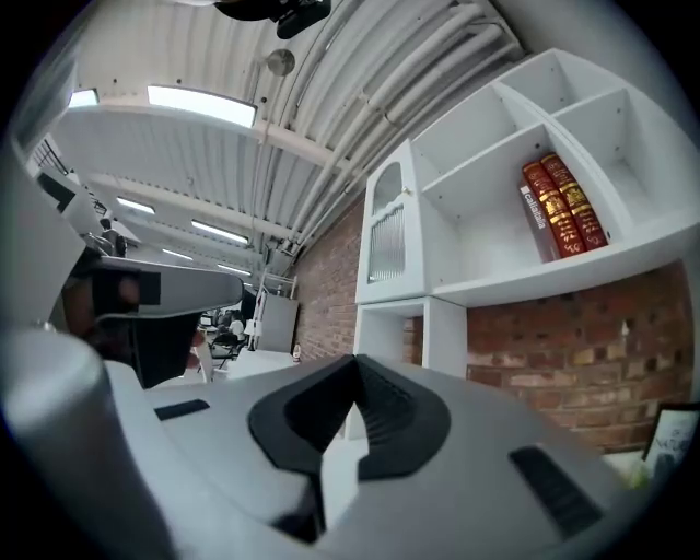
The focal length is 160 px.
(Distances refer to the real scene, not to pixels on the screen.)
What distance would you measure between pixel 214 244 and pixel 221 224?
3.841 feet

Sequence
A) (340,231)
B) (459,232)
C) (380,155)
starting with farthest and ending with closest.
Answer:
(340,231), (380,155), (459,232)

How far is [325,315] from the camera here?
1.601m

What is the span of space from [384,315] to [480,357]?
0.372 metres

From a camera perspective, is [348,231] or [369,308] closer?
[369,308]

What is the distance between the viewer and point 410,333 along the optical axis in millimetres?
704

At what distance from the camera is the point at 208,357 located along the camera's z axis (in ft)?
3.690

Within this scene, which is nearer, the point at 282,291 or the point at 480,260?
the point at 480,260

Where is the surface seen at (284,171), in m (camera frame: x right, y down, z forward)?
(-0.890, -1.324, 1.842)

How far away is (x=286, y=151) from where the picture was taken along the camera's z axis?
5.159 ft

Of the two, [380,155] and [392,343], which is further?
[380,155]

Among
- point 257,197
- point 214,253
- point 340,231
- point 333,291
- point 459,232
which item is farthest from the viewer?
point 214,253

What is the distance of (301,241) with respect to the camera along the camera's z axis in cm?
267.9

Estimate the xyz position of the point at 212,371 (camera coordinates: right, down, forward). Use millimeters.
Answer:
(-1353, 936, 1159)

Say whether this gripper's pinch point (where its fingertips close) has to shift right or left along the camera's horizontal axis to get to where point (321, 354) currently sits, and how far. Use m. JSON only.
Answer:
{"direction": "left", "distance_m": 0.309}

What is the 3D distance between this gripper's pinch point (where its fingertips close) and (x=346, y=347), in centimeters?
114.8

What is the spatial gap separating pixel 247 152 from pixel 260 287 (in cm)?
209.5

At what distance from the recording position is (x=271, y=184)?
2.055m

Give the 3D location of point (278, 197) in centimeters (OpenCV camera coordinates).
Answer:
(-117.8, -119.1, 231.4)

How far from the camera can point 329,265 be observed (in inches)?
72.66

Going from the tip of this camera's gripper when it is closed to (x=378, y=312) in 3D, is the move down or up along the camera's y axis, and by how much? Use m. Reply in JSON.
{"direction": "down", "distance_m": 0.090}

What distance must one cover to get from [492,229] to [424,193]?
262 millimetres

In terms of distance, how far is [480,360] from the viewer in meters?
0.428

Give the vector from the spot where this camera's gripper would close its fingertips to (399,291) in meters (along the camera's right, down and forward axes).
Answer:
(0.126, -0.007, 0.314)

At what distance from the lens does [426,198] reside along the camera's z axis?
46.7cm

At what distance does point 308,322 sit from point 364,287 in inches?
64.42

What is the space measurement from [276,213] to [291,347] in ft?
7.484
